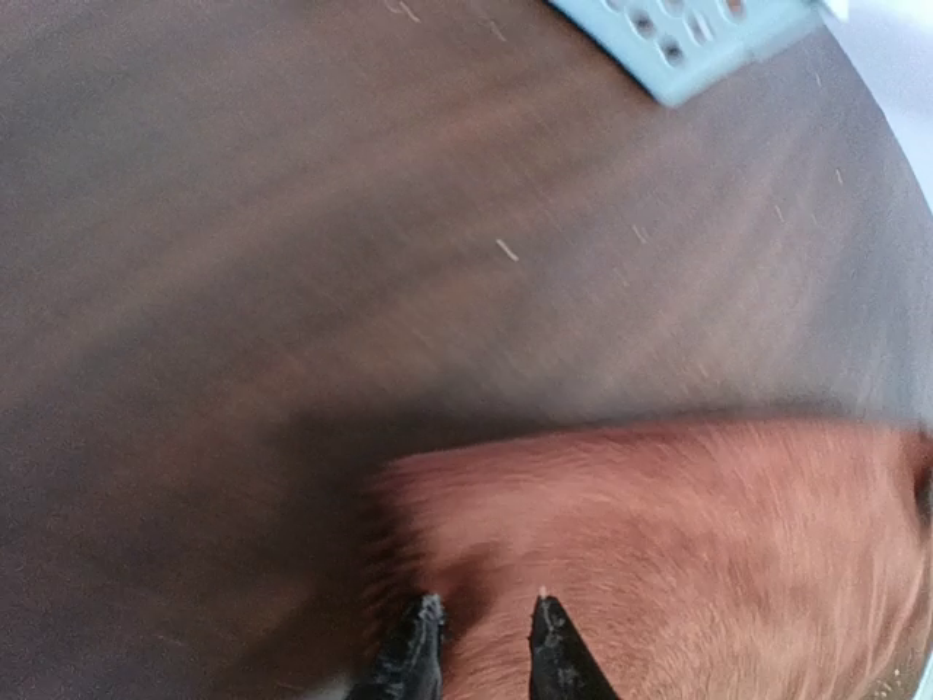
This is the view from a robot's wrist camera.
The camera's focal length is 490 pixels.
(1) Within the frame, could more equal-width items be lined up side by side to the right of the brown towel at (739, 560) than to its left?
Solution: no
(2) Which half of the photo could be discarded by mistake without losing the part of the brown towel at (739, 560), left or right?
Solution: left
